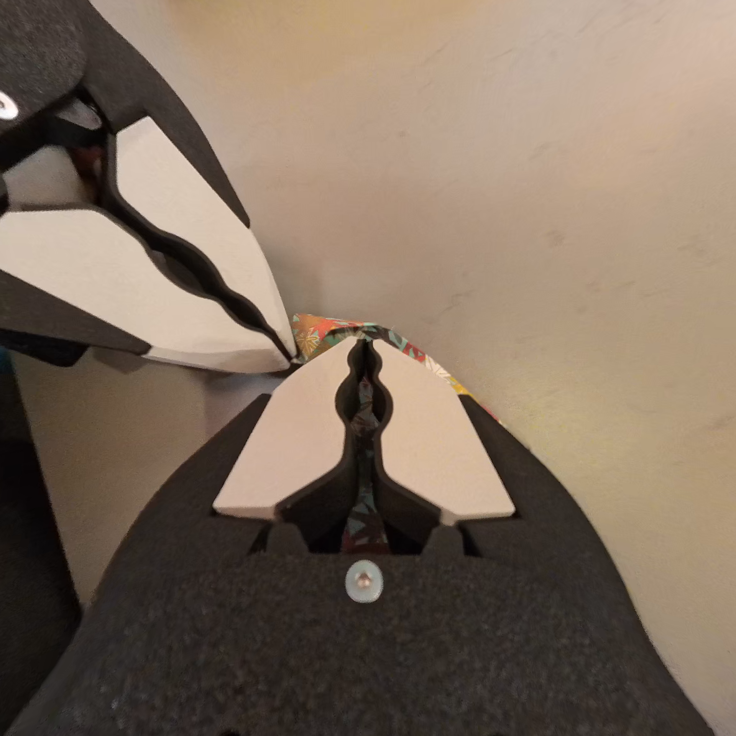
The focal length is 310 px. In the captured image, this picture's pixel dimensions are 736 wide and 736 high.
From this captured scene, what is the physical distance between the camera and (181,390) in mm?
156

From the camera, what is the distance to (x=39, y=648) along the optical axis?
0.410 feet

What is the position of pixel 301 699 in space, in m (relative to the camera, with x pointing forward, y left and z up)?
(0.038, 0.008, -0.041)

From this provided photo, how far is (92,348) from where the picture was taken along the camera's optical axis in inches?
6.50

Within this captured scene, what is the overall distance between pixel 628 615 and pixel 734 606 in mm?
127

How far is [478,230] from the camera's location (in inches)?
5.85

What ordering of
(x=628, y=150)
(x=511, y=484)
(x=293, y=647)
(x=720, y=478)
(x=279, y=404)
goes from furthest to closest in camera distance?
(x=628, y=150), (x=720, y=478), (x=279, y=404), (x=511, y=484), (x=293, y=647)

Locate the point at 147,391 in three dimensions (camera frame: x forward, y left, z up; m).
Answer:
(0.158, 0.113, -0.012)

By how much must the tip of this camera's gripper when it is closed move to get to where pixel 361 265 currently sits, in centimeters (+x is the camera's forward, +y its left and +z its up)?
(1.1, 0.3, 4.0)

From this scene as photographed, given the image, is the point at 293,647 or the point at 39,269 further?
the point at 39,269

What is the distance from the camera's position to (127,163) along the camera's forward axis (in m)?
0.09

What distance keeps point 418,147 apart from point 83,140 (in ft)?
0.45

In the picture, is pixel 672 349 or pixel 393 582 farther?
pixel 672 349

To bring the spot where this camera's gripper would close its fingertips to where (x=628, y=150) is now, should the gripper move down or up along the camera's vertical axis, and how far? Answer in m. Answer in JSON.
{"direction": "up", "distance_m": 0.091}

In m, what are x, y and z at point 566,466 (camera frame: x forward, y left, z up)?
(0.130, -0.083, -0.041)

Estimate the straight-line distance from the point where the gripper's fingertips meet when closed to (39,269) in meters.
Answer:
0.11

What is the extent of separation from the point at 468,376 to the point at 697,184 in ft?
0.44

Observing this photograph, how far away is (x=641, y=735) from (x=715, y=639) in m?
0.14

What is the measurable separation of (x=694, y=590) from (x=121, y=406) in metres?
0.26

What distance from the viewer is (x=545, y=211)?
0.479 feet

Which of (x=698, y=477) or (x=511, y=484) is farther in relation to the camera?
(x=698, y=477)

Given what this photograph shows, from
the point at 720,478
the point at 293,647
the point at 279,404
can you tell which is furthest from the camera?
the point at 720,478

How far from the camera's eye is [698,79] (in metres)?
0.14

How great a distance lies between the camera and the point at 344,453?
7.5cm

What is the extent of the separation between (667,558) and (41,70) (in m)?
0.25

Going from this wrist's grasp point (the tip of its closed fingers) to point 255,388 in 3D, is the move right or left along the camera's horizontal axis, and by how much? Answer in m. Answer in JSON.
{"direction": "left", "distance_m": 0.054}

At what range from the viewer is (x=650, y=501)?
12.4cm
